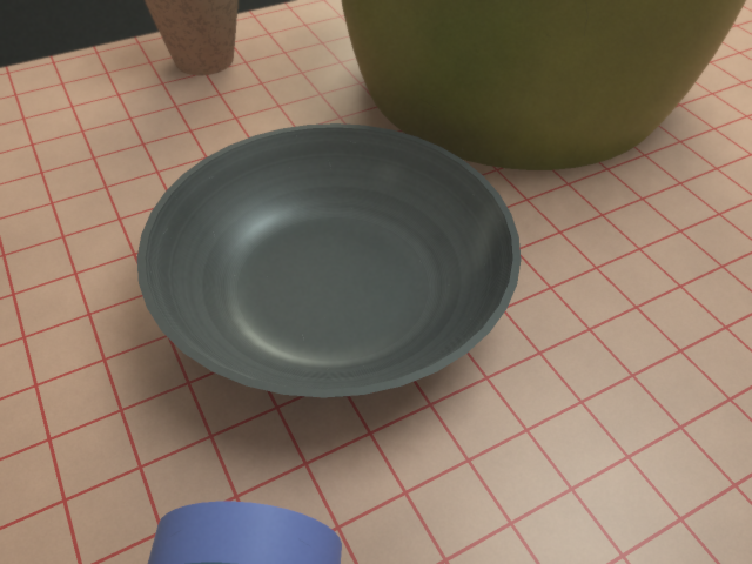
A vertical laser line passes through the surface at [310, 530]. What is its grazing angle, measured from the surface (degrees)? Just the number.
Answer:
45
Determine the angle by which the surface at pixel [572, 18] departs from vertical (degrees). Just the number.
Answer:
2
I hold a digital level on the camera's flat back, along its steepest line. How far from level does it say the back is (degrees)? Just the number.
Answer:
42
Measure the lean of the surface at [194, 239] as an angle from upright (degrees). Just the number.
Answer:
47
